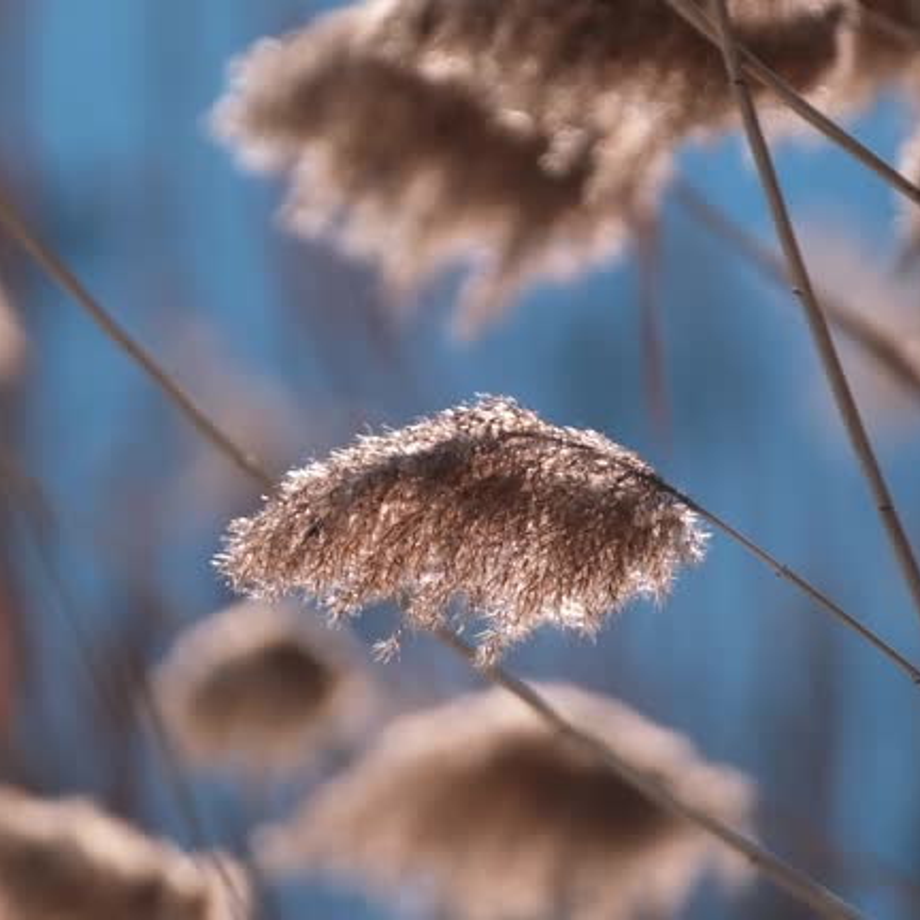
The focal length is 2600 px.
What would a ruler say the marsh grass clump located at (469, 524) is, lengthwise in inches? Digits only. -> 7.1
